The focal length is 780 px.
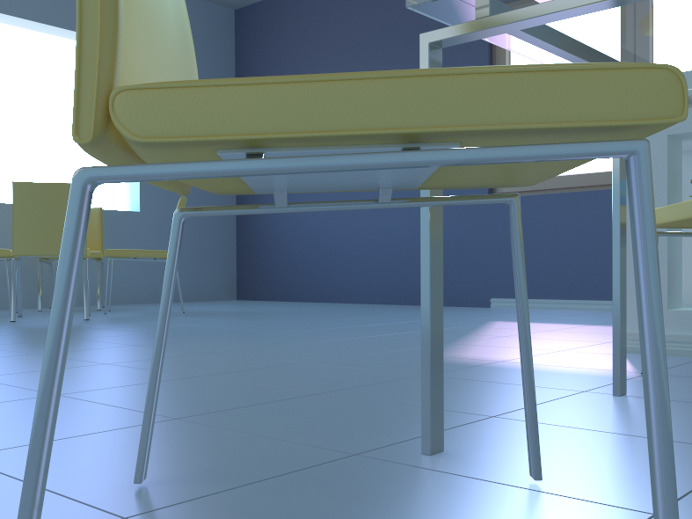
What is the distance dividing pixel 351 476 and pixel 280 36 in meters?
5.87

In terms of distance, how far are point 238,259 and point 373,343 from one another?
4227 millimetres

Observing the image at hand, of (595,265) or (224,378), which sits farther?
(595,265)

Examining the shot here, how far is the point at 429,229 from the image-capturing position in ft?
3.35

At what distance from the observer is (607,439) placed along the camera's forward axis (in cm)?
112

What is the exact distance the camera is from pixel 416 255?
5482 millimetres

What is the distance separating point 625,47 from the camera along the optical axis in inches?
47.0

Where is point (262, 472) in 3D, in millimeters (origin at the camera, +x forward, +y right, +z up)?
(932, -101, -257)

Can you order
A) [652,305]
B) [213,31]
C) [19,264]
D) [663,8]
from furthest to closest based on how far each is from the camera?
[213,31], [19,264], [663,8], [652,305]

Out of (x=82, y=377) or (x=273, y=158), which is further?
(x=82, y=377)

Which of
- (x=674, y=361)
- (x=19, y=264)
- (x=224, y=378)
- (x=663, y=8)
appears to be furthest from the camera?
(x=19, y=264)

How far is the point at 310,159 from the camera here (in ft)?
1.72

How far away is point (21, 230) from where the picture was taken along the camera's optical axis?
3.89 metres

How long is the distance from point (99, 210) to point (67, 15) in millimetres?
1441

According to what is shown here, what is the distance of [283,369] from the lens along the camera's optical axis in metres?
1.92

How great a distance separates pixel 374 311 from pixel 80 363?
275 cm

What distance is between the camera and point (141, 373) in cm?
186

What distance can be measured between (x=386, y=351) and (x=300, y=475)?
1.44 metres

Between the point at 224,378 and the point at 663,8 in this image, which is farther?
the point at 224,378

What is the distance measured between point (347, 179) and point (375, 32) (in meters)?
5.24

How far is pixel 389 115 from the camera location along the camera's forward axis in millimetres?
523

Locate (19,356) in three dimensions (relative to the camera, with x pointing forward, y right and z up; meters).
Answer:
(2.24, -0.95, -0.28)

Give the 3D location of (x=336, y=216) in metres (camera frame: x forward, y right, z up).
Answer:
(5.98, -0.08, 0.33)
